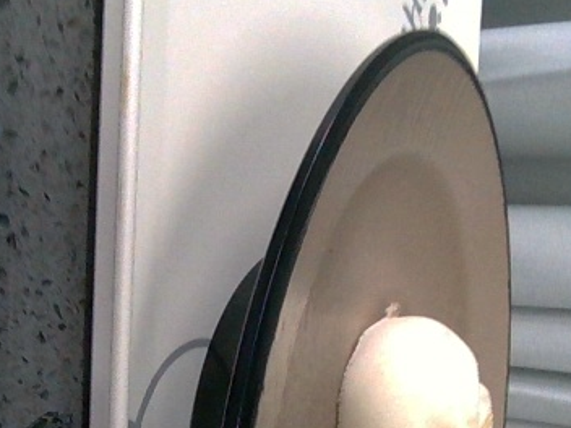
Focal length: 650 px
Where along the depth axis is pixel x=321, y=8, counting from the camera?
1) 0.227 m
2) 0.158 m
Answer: 1
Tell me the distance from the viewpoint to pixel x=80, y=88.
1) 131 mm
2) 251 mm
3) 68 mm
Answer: 1
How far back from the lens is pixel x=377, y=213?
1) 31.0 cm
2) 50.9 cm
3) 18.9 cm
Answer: 3
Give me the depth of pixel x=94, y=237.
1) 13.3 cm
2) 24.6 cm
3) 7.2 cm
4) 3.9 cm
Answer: 1
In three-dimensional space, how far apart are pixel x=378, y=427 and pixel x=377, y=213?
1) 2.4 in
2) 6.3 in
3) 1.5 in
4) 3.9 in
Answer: 1
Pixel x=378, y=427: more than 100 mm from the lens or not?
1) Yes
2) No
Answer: 1
